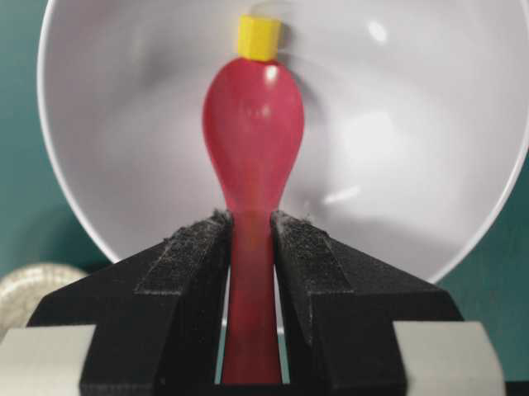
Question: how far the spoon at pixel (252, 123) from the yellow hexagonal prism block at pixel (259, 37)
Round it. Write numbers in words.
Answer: three centimetres

